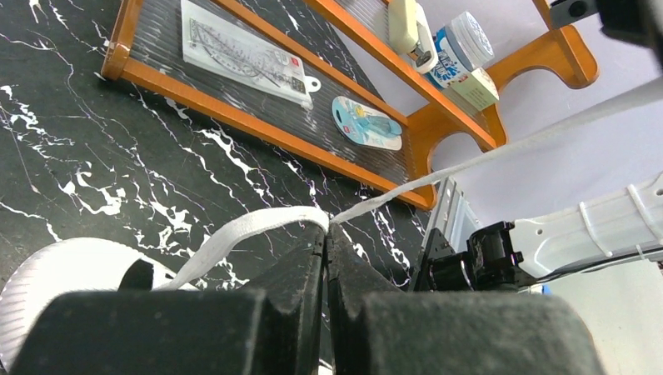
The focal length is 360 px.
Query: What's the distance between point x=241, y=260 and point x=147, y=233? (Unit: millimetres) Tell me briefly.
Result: Point x=241, y=260 and point x=147, y=233 sit about 86 millimetres from each other.
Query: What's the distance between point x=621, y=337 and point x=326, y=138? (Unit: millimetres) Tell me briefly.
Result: Point x=621, y=337 and point x=326, y=138 sit about 2691 millimetres from each other.
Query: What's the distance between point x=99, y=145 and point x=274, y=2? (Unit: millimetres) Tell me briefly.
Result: Point x=99, y=145 and point x=274, y=2 sit about 385 millimetres from each other.
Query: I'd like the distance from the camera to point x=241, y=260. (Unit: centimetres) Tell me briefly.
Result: Point x=241, y=260 has a depth from the camera of 33.4 centimetres.
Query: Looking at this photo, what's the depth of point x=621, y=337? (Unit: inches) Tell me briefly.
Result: From the lens, point x=621, y=337 is about 87.1 inches away.
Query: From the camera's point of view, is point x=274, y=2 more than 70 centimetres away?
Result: no
